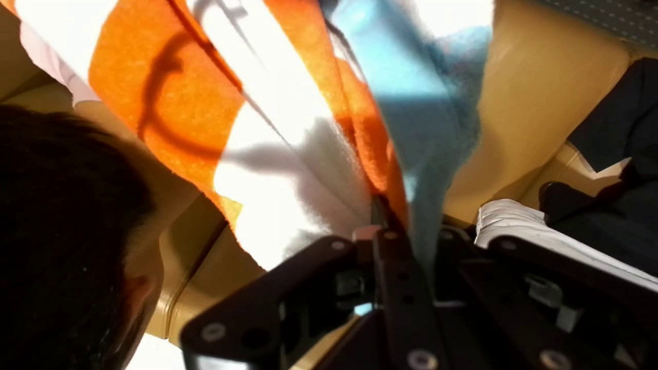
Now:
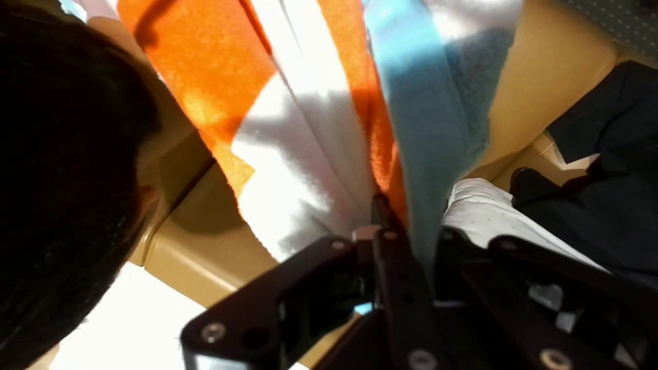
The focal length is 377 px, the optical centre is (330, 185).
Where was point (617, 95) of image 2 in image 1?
[638, 94]
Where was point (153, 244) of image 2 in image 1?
[175, 314]
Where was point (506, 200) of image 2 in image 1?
[538, 219]
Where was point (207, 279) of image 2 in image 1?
hidden
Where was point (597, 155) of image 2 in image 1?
[628, 159]
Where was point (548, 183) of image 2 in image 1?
[580, 195]
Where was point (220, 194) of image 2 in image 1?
[238, 252]
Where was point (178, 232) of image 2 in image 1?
[199, 298]
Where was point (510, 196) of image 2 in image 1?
[541, 214]
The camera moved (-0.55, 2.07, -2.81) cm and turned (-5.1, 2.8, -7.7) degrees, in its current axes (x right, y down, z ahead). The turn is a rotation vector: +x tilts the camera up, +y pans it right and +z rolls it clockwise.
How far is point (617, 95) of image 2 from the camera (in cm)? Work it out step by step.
Same point in image 1: (638, 94)
Lens distortion: small
With the camera's turn undone = (638, 94) rotated by (5.1, -2.8, 7.7) degrees = (626, 103)
Shift in x = 626 - 617 = 9 px, too small to triangulate
Depth ≈ 71.4 cm
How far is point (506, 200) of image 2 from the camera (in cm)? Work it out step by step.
Same point in image 1: (538, 219)
Lens distortion: small
With the camera's turn undone = (538, 219) rotated by (5.1, -2.8, 7.7) degrees = (509, 210)
Shift in y = 210 - 200 = 10 px
Pixels from centre = 210 - 185 = 25 px
Depth = (focal length · move down - pixels from centre · move ahead) / shift = (377 · 2.07 - 25 · (-2.81)) / 10 = (780.39 - (-70.25)) / 10 = 850.64 / 10 = 85.1 cm
